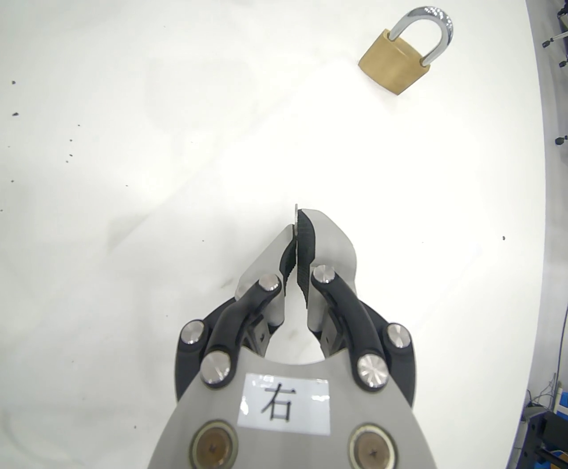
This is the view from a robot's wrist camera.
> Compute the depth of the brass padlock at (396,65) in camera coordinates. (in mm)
154
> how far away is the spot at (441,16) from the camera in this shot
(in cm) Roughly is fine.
12
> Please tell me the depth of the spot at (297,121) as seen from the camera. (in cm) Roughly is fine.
15
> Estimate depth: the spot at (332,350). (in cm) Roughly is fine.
8
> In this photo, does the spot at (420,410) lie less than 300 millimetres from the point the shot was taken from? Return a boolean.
True
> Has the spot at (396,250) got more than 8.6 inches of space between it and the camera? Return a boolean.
False
